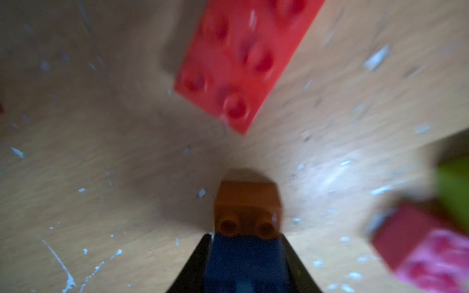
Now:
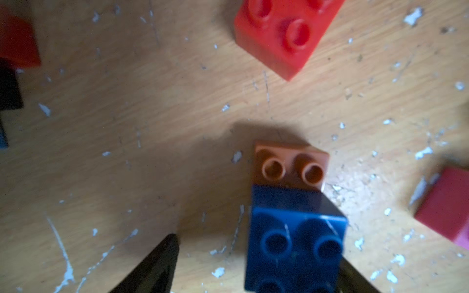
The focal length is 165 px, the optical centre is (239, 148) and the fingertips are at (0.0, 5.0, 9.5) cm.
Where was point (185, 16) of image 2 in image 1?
[134, 62]
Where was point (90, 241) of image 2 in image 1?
[83, 258]
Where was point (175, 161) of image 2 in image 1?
[145, 196]
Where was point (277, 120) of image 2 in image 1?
[237, 161]
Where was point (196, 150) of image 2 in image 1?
[163, 187]
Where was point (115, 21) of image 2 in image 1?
[65, 68]
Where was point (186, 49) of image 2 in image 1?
[139, 95]
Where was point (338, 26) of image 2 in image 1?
[296, 69]
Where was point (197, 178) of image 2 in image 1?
[167, 210]
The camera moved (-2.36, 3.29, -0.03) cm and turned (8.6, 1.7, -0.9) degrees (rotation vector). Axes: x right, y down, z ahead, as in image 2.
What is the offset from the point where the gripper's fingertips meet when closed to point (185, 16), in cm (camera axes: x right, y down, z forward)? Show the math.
In image 1: (134, 62)
Lens distortion: small
Corrected for the turn = (134, 62) rotated by (-8.6, -1.7, 0.9) degrees = (135, 89)
Parallax in y = 89 - 16 = 73 px
Pixels from centre = 89 - 148 = -59 px
Depth = (focal length * move down - pixels from centre * move ahead) / parallax = (165 * 3.29 - (-59) * (-0.03)) / 73 = (542.85 - 1.77) / 73 = 541.08 / 73 = 7.4 cm
Right of the camera ≈ -2.5 cm
Down from the camera ≈ -5.6 cm
From the fingertips = (right, down, depth) - fingertips = (-2.5, -5.6, 7.4) - (0.0, 5.0, 9.5) = (-2.5, -10.6, -2.1) cm
Between the fingers? no
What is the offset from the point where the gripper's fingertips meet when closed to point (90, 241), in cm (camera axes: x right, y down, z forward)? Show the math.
In image 1: (83, 258)
Lens distortion: small
Corrected for the turn = (83, 258) rotated by (-8.6, -1.7, 0.9) degrees = (50, 300)
Parallax in y = 300 - 241 = 59 px
Pixels from centre = 300 - 148 = 152 px
Depth = (focal length * move down - pixels from centre * move ahead) / parallax = (165 * 3.29 - 152 * (-0.03)) / 59 = (542.85 - (-4.56)) / 59 = 547.41 / 59 = 9.3 cm
Right of the camera ≈ -8.5 cm
Down from the camera ≈ 5.0 cm
From the fingertips = (right, down, depth) - fingertips = (-8.5, 5.0, 9.3) - (0.0, 5.0, 9.5) = (-8.5, 0.0, -0.2) cm
Between the fingers? no
